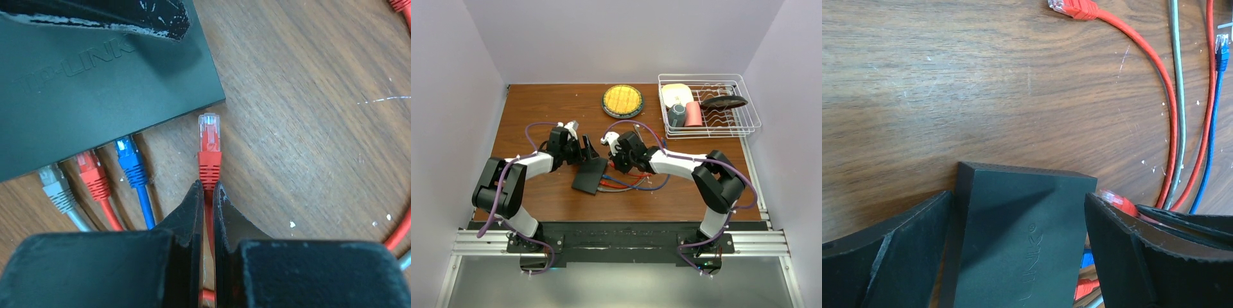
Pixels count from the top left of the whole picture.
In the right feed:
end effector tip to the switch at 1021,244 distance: 32 mm
